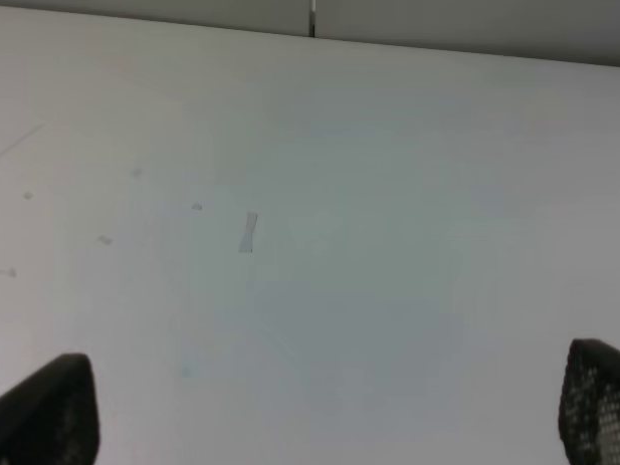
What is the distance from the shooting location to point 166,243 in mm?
481

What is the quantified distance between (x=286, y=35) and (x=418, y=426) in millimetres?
469

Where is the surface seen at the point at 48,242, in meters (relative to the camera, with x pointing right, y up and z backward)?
(-0.205, -0.008, -0.480)

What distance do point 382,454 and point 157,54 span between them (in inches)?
19.00

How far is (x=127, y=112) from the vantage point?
59.1cm

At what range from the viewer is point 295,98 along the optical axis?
612 millimetres

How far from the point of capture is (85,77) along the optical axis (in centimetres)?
62.8

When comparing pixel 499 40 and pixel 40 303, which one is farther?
pixel 499 40

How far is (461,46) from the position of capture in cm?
68.8

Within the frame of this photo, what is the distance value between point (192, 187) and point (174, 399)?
19.6cm

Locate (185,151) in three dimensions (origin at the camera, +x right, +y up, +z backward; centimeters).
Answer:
(-11.4, 7.4, -55.6)

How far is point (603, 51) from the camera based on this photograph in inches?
26.52

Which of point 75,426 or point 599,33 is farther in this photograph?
point 599,33

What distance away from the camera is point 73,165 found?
0.54 metres

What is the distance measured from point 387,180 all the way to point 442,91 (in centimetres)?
14.6

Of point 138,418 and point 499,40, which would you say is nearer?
point 138,418

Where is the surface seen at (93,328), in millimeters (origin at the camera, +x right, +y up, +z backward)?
(-152, -68, -429)

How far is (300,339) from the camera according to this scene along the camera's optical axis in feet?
1.40

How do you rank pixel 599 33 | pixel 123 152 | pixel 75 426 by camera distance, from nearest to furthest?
pixel 75 426
pixel 123 152
pixel 599 33

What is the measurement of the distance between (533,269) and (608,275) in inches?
2.21

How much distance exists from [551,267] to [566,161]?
0.13 meters

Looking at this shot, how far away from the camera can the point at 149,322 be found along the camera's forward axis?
43.3cm

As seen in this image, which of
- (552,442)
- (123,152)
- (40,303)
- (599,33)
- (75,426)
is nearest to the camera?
(75,426)
